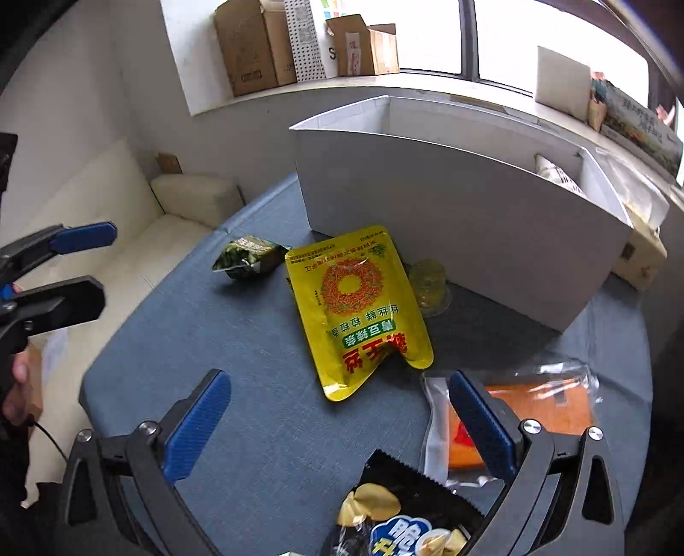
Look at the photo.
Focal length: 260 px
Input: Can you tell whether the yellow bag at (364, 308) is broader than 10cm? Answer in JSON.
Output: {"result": false}
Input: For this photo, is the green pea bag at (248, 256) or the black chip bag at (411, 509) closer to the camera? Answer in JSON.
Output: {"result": "black chip bag"}
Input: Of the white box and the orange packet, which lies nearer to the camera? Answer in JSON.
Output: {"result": "orange packet"}
